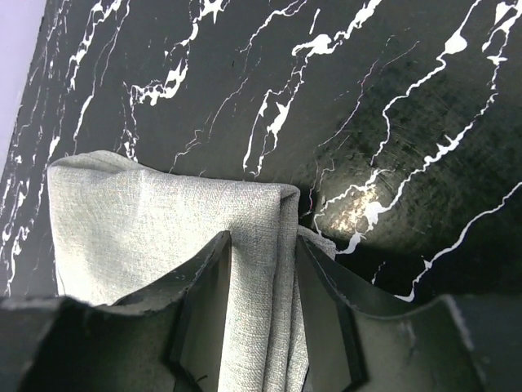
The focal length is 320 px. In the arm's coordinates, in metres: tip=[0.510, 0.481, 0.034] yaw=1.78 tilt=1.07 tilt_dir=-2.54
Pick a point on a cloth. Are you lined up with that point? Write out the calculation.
Cloth: at (129, 220)
Going straight down, the gripper lands at: (260, 241)
Gap right in the image: about -0.103 m
Gap up in the image: about 0.011 m
Image right, in the arm's axes = (cos(yaw), sin(yaw)) = (cos(1.78), sin(1.78)) = (-0.208, 0.978)
Image up, in the arm's axes = (-sin(yaw), cos(yaw)) = (-0.978, -0.208)
Move = gap right * image right + gap up * image up = -0.103 * (-0.208, 0.978) + 0.011 * (-0.978, -0.208) = (0.011, -0.103) m
New position = tip + move = (0.510, 0.481) + (0.011, -0.103) = (0.521, 0.378) m
Length of the move = sqrt(0.011^2 + (-0.103)^2) = 0.104 m
Lined up (within 0.02 m)? 0.104 >= 0.02, so no
